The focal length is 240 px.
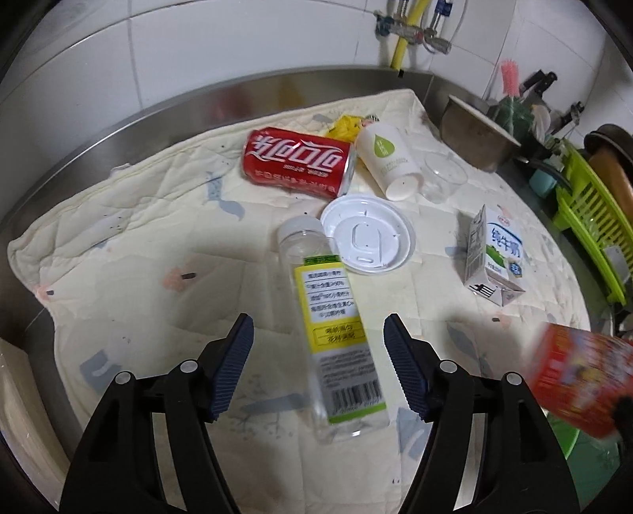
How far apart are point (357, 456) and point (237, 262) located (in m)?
0.19

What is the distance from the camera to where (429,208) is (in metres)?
0.29

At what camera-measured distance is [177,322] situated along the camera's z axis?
169 millimetres

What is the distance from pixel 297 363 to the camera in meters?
0.17

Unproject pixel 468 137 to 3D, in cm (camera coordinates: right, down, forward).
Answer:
(28.1, -22.1, 35.8)

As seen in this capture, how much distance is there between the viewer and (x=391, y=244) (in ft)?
0.80

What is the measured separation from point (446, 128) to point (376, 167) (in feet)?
0.91

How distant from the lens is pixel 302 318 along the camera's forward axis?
0.14 metres

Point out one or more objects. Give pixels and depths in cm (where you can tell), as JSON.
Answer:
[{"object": "white paper cup", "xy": [390, 158], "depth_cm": 24.8}, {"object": "white lid", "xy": [368, 241], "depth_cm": 24.1}, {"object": "red cola can", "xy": [297, 162], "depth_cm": 21.8}, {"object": "quilted cream cloth", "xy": [139, 245], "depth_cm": 19.5}, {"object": "yellow label", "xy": [332, 332], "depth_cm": 13.4}, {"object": "green dish rack", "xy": [594, 222]}]

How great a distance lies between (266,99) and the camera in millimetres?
241

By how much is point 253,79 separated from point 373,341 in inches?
11.38

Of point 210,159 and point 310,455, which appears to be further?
point 210,159

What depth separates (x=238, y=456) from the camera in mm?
121

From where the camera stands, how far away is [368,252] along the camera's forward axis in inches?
9.20

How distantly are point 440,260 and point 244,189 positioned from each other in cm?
23.0

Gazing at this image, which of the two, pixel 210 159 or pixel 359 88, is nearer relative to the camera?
pixel 210 159

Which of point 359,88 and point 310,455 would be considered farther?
point 359,88

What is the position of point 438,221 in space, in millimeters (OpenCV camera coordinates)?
(148, -42, 276)
